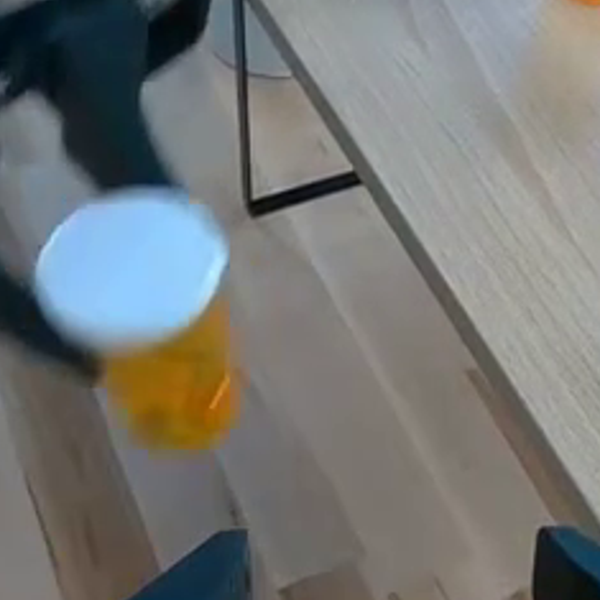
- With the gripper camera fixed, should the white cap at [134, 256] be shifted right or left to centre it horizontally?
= right
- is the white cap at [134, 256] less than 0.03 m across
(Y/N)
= N
